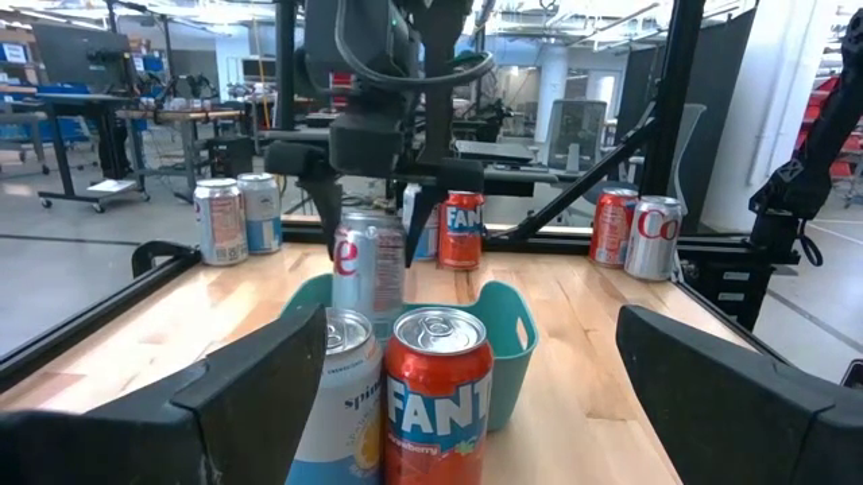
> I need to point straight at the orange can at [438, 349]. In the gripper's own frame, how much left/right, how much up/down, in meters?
Shift 0.009 metres left and 0.073 metres down.
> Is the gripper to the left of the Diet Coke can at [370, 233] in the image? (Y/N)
N.
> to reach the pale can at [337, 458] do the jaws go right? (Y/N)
N.
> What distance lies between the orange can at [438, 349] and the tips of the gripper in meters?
Close to 0.124 metres.
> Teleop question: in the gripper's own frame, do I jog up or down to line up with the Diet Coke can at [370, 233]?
Move the gripper down.
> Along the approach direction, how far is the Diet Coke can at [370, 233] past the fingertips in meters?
Estimated 0.204 metres.
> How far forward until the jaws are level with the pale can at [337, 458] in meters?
0.086 metres or so.
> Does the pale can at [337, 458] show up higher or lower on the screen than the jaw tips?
The pale can at [337, 458] is lower in the photo.
